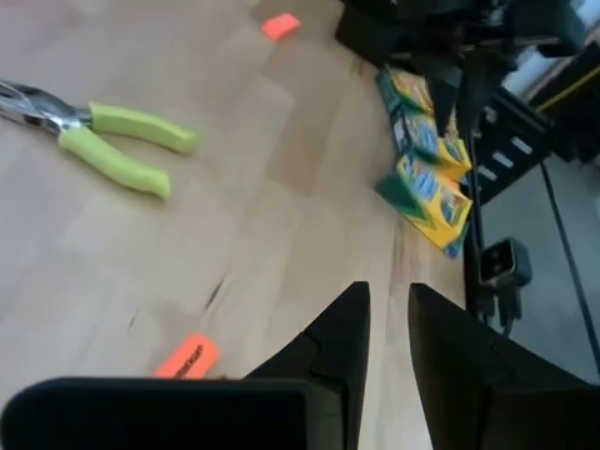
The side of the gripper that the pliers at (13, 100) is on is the left.
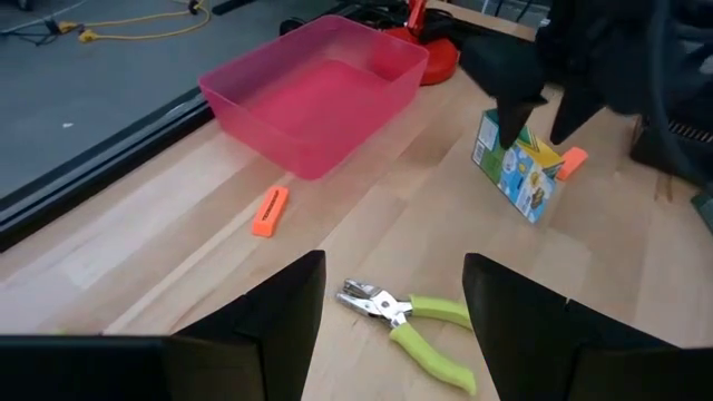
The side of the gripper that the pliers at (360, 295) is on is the left.
